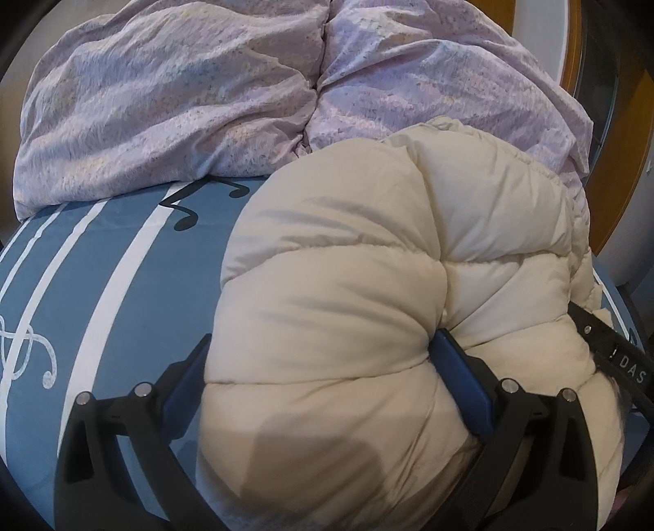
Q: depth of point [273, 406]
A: around 66 millimetres
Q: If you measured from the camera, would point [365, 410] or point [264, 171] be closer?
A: point [365, 410]
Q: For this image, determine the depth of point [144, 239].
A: around 193 millimetres
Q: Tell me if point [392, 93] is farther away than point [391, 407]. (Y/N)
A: Y
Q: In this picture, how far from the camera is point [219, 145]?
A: around 237 millimetres
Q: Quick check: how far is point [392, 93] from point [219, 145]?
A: around 202 millimetres
